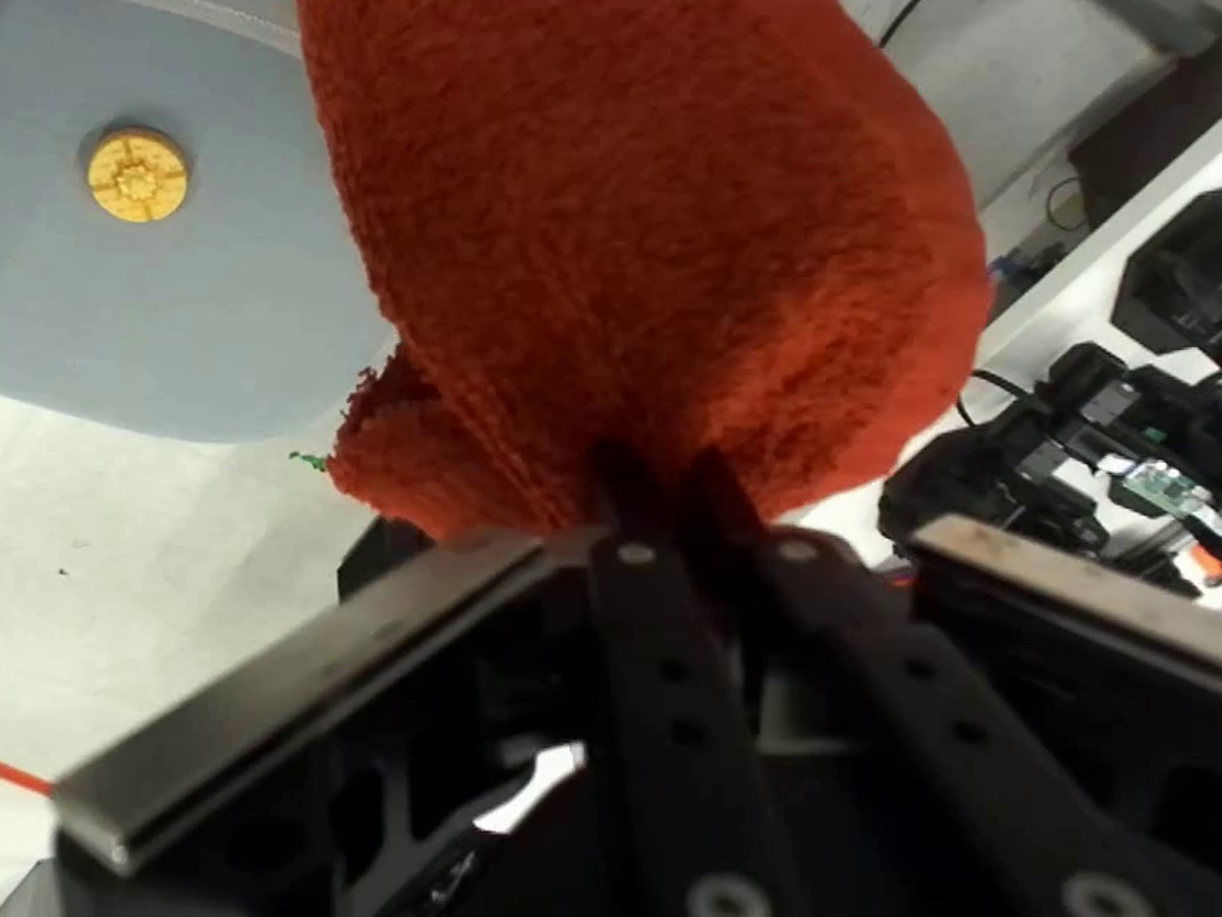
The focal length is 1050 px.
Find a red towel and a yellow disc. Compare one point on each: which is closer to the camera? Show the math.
Red towel: pixel (628, 190), depth ≈ 17.4 cm
Yellow disc: pixel (139, 173), depth ≈ 79.3 cm
Comparison: 17.4 < 79.3
Answer: red towel
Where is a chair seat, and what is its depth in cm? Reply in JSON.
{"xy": [83, 304], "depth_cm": 87.0}
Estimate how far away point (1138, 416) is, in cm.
79.5
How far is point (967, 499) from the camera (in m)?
0.821
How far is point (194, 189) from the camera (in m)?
0.818
